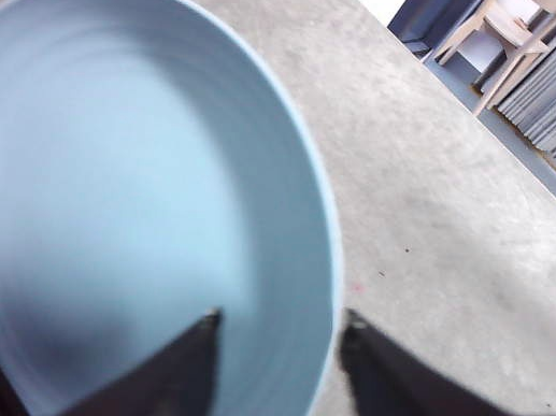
Measured at the fingertips, my distance to the blue plate seen at column 125, row 206 is 97 mm.
